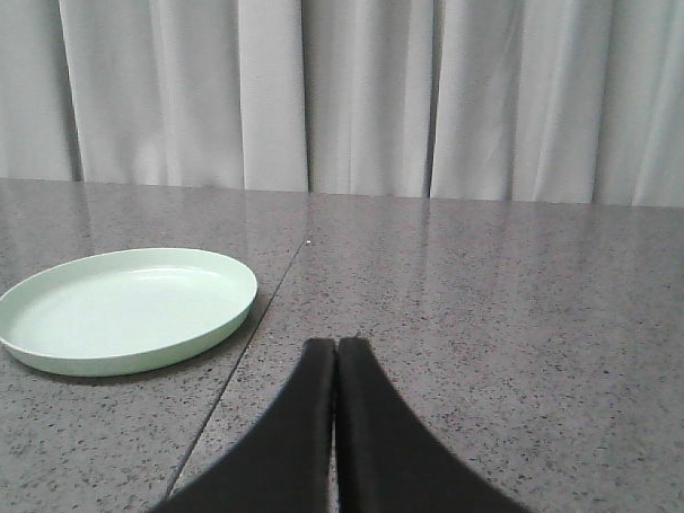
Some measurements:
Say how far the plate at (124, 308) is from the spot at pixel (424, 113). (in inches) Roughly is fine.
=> ~19 inches
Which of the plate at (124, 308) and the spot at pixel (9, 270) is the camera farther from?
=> the spot at pixel (9, 270)
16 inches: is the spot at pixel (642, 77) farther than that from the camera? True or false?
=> true
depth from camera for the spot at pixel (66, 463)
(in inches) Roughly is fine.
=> ~11 inches
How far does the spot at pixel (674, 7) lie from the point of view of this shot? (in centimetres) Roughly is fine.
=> ~67 centimetres
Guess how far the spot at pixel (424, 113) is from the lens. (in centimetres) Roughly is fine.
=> ~74 centimetres
